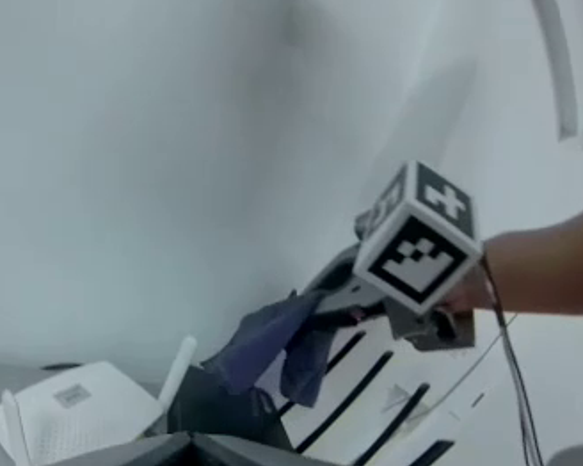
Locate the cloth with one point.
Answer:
[271,342]

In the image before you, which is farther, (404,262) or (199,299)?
(199,299)

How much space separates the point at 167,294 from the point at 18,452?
291 millimetres

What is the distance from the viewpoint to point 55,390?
17.2cm

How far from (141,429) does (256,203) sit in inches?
13.19

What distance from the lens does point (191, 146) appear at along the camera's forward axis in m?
0.322

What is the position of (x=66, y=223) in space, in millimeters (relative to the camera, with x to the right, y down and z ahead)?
(-263, -27, 252)

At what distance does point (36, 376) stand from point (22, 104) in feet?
1.108

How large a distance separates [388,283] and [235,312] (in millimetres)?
302

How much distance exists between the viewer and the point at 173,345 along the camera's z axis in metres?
0.387

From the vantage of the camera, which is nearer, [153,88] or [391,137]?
[153,88]

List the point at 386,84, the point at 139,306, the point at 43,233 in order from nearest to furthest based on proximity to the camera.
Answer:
1. the point at 43,233
2. the point at 139,306
3. the point at 386,84

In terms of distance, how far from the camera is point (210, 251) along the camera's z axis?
1.246 feet

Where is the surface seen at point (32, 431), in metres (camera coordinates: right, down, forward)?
(-0.214, 0.167, 0.115)

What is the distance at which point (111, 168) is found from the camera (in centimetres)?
27.1

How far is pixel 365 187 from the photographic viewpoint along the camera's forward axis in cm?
50.3

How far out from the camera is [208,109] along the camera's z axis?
0.320 metres

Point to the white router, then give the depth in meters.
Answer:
(66, 413), 0.156 meters

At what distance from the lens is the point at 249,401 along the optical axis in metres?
0.355
